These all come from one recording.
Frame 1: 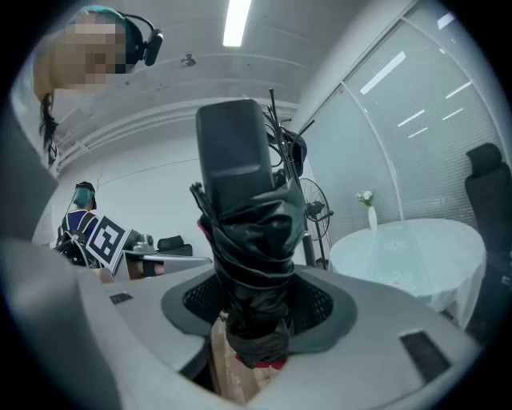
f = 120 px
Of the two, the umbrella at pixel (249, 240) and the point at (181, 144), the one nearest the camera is the umbrella at pixel (249, 240).
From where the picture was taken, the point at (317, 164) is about 1.78 metres away.
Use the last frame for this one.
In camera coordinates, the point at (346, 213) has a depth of 1.43 metres.
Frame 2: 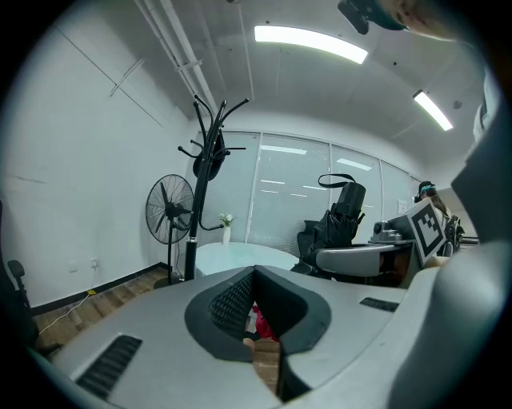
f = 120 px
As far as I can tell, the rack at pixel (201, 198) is 0.52 metres from the camera.
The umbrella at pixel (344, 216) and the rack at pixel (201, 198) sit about 0.54 metres from each other.
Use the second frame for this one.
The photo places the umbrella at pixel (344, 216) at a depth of 0.13 metres.
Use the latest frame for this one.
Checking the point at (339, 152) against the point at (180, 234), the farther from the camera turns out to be the point at (339, 152).
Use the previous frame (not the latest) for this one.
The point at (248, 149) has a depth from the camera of 0.07 metres.
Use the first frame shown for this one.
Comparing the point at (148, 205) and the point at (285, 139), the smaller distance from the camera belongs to the point at (285, 139).
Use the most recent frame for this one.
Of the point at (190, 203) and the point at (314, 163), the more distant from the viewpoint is the point at (314, 163).
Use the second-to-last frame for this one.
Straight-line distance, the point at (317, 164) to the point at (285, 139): 1.46 metres.
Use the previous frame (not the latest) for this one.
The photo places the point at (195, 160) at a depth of 1.75 metres.
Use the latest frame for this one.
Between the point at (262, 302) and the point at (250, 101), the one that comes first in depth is the point at (262, 302).
